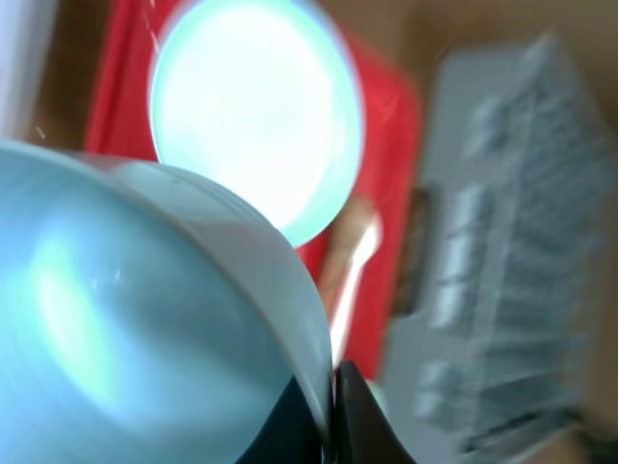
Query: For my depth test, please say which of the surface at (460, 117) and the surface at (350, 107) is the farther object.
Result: The surface at (460, 117)
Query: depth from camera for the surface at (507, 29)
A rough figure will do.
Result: Approximately 554 mm
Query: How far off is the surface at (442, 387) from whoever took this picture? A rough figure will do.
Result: Approximately 424 mm
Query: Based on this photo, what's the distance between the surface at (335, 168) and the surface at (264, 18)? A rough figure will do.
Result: Approximately 128 mm
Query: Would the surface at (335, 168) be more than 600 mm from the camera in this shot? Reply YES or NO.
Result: NO
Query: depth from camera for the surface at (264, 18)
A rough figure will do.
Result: Approximately 291 mm
